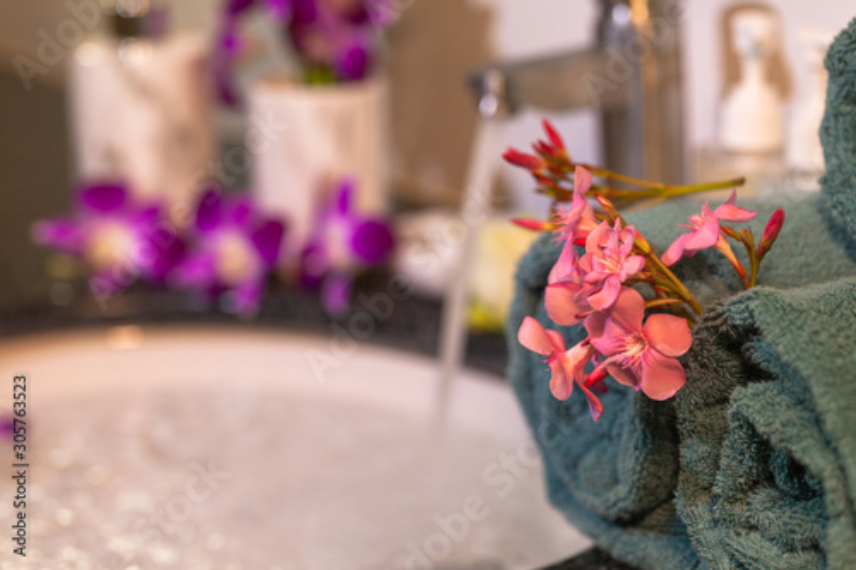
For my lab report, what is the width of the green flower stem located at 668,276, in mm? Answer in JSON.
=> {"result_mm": 2}
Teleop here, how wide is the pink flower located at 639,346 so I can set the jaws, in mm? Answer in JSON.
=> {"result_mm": 32}
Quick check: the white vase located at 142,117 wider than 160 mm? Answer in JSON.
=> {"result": false}
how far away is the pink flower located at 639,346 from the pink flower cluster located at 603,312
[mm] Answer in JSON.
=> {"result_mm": 14}
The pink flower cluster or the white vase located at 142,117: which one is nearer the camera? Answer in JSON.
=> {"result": "pink flower cluster"}
